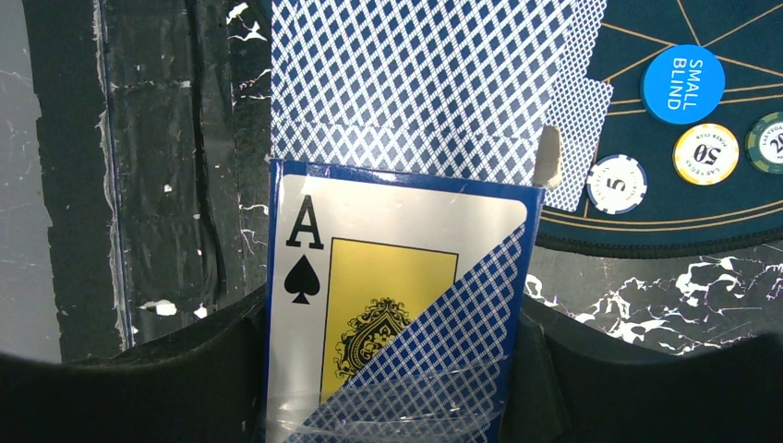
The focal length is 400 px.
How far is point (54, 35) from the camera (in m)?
0.29
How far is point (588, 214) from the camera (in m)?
0.27
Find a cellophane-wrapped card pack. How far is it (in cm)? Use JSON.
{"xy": [388, 269], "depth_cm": 9.7}
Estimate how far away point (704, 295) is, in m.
0.28
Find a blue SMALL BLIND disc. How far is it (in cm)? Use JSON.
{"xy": [683, 83], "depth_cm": 25.5}
